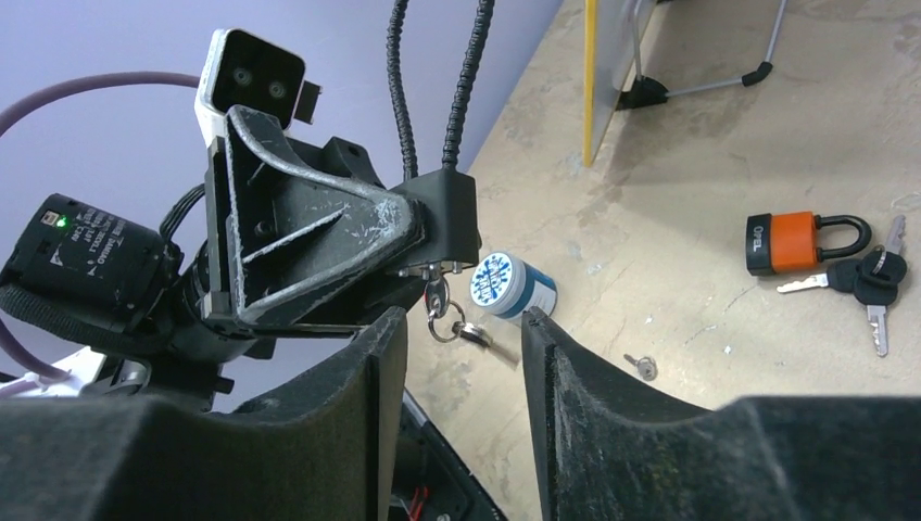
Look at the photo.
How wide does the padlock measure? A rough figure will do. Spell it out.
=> four centimetres
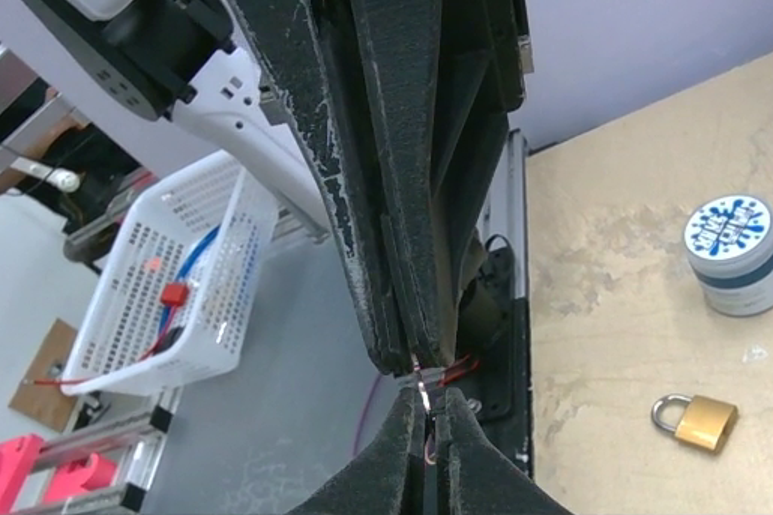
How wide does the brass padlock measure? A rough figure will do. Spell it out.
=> three centimetres
